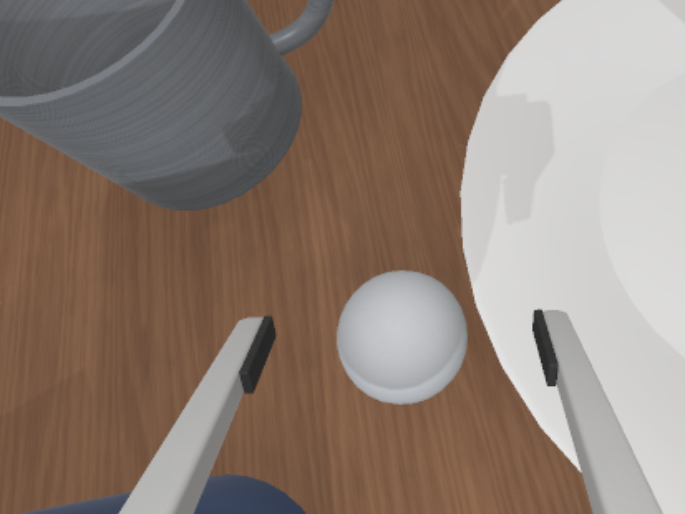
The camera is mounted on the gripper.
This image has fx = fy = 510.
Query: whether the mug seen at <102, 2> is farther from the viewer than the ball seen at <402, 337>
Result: yes
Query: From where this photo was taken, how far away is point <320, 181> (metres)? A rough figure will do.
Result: It's about 0.22 metres away.
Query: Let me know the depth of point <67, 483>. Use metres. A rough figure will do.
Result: Point <67, 483> sits about 0.22 metres away.
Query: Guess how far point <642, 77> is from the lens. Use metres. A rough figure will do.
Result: Roughly 0.18 metres.
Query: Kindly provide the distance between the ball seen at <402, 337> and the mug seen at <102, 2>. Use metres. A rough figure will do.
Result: 0.19 metres
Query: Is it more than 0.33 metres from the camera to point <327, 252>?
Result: no
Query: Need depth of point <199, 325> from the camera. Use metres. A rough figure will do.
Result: Point <199, 325> sits about 0.22 metres away.
